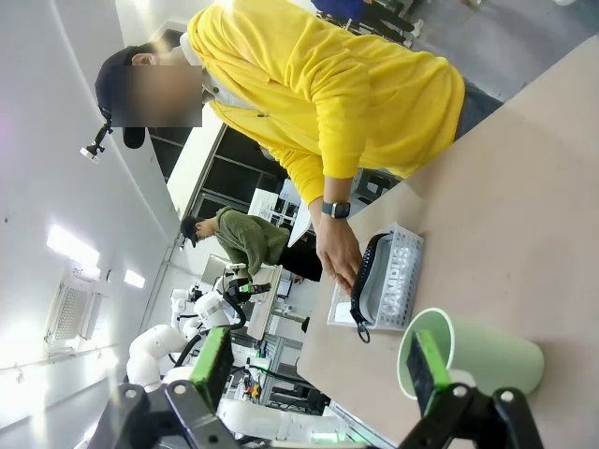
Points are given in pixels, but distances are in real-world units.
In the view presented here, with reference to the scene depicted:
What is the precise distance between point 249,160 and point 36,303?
3671 millimetres

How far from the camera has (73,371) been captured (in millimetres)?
3641

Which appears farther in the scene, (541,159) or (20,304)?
(20,304)

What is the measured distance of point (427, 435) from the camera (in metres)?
0.074

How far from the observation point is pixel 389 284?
60.7 centimetres

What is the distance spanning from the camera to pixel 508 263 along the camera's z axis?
42.7 cm

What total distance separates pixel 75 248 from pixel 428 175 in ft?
12.692

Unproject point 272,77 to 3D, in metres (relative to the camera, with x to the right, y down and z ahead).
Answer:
(-0.045, -0.339, 0.676)

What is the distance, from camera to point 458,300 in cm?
54.1

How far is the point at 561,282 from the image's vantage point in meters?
0.311

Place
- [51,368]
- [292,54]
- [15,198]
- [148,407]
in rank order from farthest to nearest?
[51,368] > [15,198] > [292,54] > [148,407]

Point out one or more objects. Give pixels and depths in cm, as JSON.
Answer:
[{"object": "pale green cup", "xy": [468, 355], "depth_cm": 24.4}]

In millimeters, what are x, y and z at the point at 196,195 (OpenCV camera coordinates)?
(-1610, -667, 5448)

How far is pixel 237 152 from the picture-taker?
17.051 ft

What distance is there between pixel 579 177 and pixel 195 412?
0.448m

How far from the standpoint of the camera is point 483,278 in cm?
48.4

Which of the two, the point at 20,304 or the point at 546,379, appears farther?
the point at 20,304

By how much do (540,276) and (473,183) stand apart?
270 millimetres
